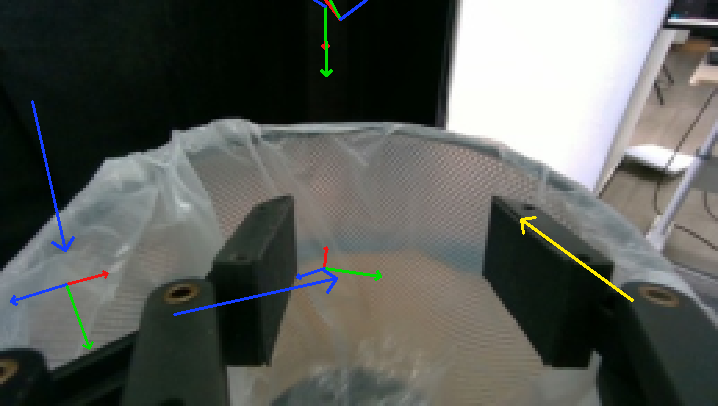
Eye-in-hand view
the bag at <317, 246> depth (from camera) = 27.8 cm.
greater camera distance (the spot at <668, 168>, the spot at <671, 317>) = The spot at <668, 168>.
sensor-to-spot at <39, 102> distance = 84.7 cm.
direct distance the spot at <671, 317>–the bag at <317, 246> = 23.2 cm.
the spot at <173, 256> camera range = 19.1 cm.
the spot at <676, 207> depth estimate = 145.5 cm.
